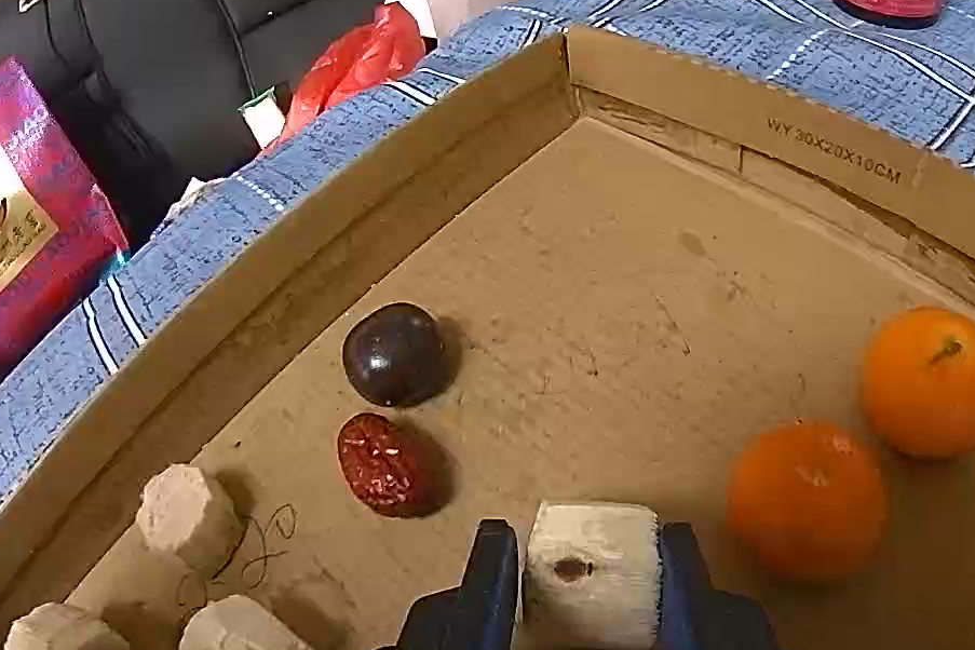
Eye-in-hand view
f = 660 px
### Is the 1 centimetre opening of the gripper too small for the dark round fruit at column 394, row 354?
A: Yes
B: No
A: Yes

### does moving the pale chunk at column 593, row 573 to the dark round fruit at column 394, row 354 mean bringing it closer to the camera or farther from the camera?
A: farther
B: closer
A: farther

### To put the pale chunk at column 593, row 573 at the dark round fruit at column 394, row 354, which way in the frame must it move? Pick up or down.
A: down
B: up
B: up

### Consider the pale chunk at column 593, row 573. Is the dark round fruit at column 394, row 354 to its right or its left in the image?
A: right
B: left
B: left

